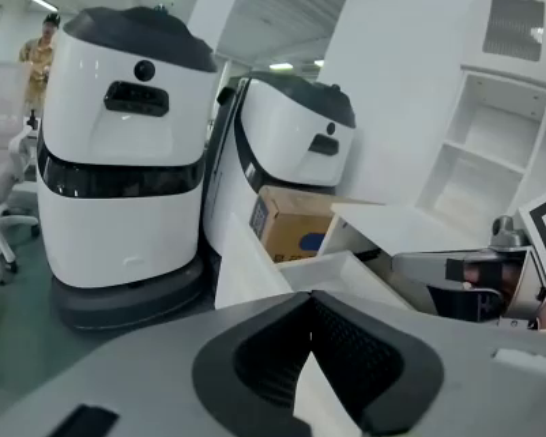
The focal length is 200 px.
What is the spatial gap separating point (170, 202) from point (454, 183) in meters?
1.03

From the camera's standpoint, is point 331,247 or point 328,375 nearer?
point 328,375

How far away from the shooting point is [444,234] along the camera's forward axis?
0.45 meters

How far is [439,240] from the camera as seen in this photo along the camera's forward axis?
40.6cm

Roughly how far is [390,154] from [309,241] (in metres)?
0.66

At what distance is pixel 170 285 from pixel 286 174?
0.62 meters

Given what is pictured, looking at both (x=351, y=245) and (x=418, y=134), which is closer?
(x=351, y=245)

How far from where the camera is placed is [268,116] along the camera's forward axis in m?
0.70

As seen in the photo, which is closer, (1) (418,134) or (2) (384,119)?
(1) (418,134)

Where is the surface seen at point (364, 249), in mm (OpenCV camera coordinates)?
(255, 95, 549)

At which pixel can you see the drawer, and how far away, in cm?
(345, 279), 49.2 cm

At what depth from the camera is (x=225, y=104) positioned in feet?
3.05

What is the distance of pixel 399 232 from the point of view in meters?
0.38

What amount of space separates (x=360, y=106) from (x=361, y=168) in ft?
1.25

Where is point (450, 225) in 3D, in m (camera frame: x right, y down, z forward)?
(0.679, 0.051, 0.626)

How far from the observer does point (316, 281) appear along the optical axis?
465mm

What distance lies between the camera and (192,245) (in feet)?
2.83

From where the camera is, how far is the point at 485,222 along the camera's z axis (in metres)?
0.51
